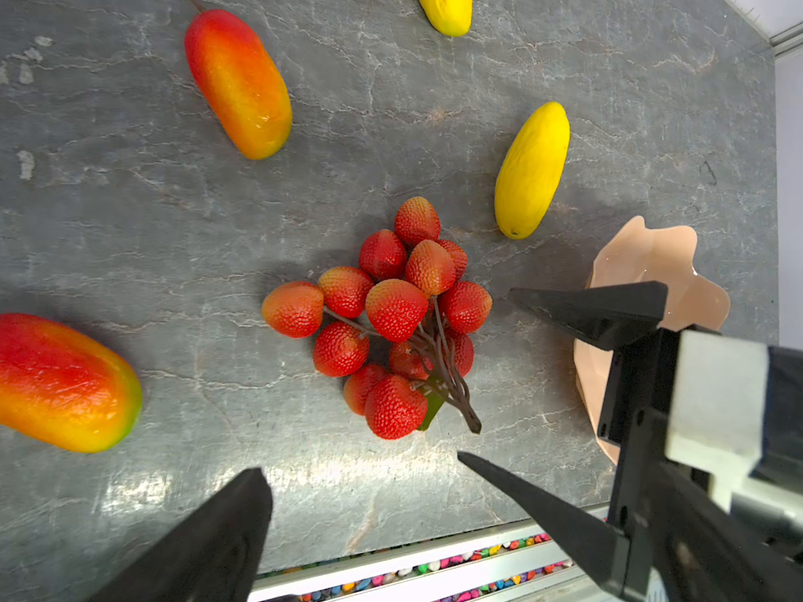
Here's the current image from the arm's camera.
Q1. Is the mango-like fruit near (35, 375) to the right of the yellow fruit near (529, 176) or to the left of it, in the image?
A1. Left.

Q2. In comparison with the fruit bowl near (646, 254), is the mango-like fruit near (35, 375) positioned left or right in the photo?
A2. Left.

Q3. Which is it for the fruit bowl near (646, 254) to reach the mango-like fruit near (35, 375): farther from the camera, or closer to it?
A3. Closer.

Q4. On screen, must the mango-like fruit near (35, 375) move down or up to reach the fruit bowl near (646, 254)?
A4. Up.

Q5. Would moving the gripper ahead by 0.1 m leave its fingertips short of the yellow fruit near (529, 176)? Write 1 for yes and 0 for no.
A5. 1

